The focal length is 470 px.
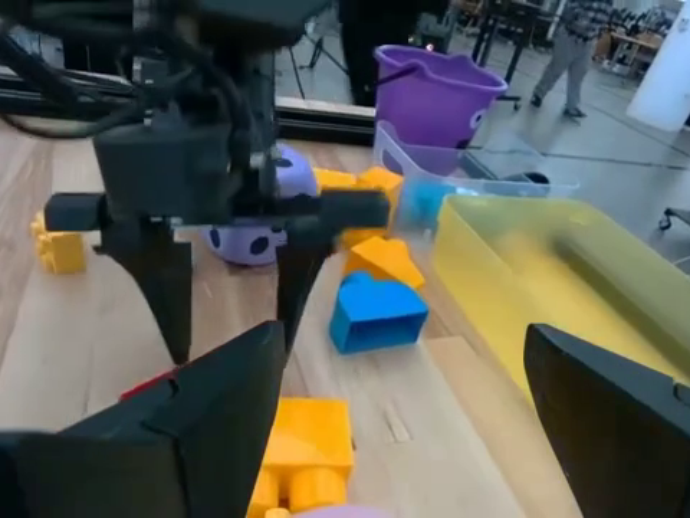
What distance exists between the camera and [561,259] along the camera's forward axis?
49.5cm

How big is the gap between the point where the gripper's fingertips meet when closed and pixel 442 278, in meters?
0.322

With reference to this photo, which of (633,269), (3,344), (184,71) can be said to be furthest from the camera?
(633,269)

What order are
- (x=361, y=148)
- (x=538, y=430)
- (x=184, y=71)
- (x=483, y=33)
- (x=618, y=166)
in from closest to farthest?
(x=184, y=71) < (x=538, y=430) < (x=361, y=148) < (x=618, y=166) < (x=483, y=33)

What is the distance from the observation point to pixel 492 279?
0.349m

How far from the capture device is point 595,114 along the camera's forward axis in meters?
5.015

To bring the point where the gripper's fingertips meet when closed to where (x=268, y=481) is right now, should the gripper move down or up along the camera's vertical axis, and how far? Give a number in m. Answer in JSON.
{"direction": "down", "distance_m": 0.081}

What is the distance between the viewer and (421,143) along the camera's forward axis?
55.3cm

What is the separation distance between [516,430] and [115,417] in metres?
0.288

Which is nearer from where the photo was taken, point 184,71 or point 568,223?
point 184,71

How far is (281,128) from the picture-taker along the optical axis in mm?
617

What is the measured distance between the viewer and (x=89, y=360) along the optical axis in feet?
0.913

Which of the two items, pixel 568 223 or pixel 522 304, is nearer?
pixel 522 304

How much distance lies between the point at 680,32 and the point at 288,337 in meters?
5.910

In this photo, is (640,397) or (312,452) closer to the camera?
(640,397)

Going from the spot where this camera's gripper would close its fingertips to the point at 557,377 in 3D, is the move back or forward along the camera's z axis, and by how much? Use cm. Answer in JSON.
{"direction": "back", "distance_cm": 1.8}

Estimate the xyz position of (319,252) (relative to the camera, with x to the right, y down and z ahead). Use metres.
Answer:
(-0.013, -0.003, 0.242)

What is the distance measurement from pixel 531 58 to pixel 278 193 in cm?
603.4

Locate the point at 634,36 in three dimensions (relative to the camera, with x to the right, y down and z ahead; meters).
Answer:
(3.406, -2.611, 5.349)

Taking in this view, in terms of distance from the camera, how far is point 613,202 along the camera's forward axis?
3114mm

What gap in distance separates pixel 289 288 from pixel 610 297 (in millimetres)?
349

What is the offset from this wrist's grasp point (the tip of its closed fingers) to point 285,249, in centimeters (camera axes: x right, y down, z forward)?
(-4.5, -2.4, 13.3)

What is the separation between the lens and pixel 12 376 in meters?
0.259

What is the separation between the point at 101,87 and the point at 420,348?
501 mm

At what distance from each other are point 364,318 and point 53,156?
36.0 cm

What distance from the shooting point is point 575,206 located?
0.475m

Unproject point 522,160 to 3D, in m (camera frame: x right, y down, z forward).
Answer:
(0.225, -0.124, 0.584)
